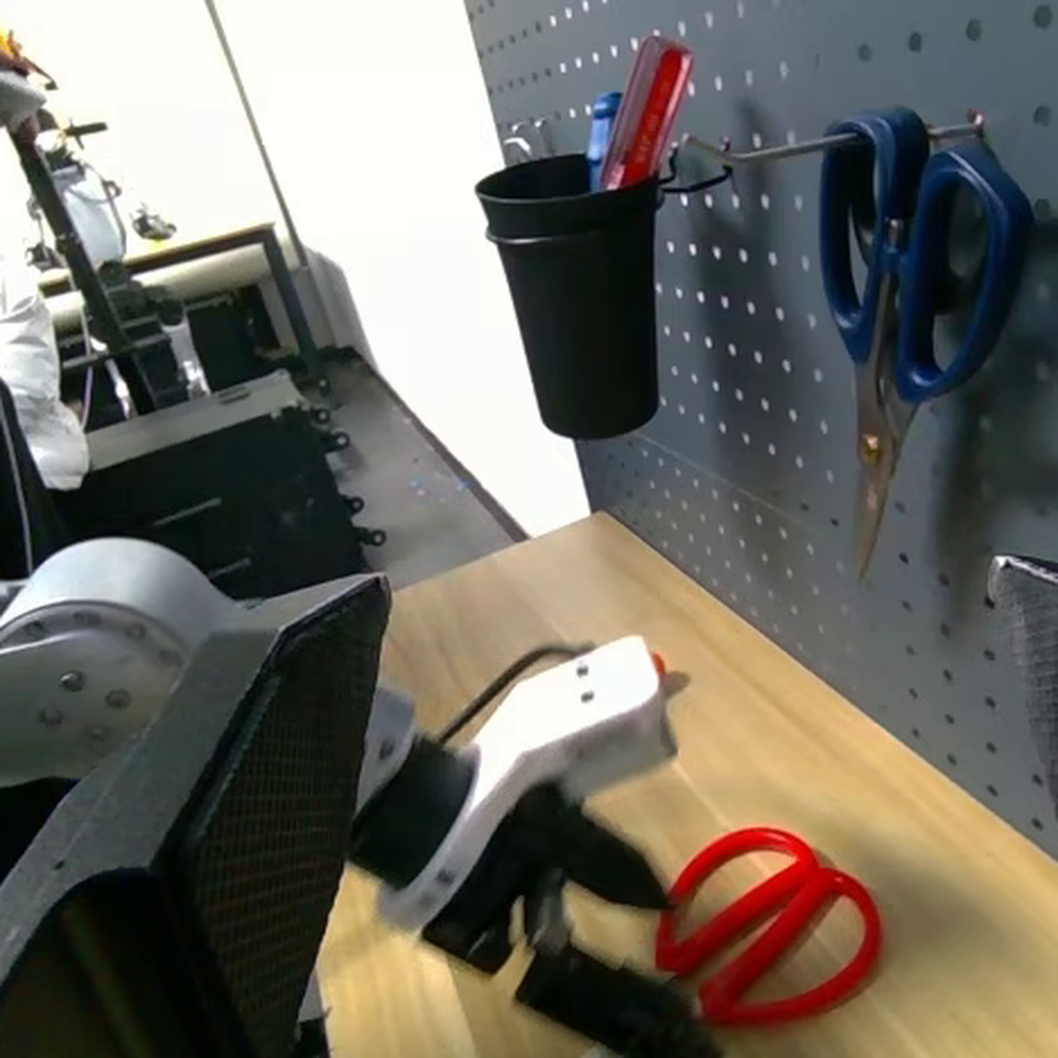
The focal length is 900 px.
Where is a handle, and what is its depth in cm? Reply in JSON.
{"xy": [968, 168], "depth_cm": 24.2}
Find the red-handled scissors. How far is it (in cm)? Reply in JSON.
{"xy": [796, 894], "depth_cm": 38.3}
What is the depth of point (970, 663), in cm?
36.3
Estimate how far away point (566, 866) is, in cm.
31.1
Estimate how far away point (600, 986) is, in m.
0.320
